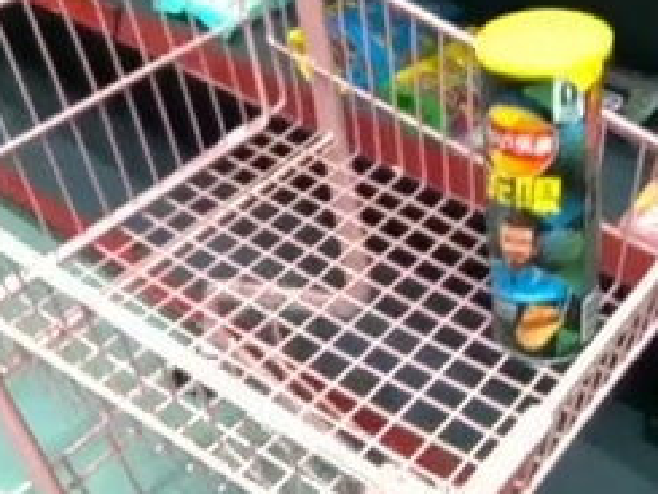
For this photo, is point [616, 208] or the canister near [546, 175] closer to the camera?
canister near [546, 175]
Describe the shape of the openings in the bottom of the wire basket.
They are small four-sided openings formed by crossing wires.
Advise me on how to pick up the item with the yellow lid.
Grasp it around its sides with a gentle grip and lift it straight up, so that it isn't crushed or knocked against the basket.
Quick sanity check: point [586, 122] more than 8.5 inches out from the camera? Answer yes or no.
yes
Taking point [584, 87] as the closer one, how much farther is point [621, 84]? Use inches. No need to be exact. Just the number.
20
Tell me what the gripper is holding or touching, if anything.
No gripper is visible
How far is point [130, 22] located from the canister near [546, 175]? Use inches. No need to be exact. Just the number.
28
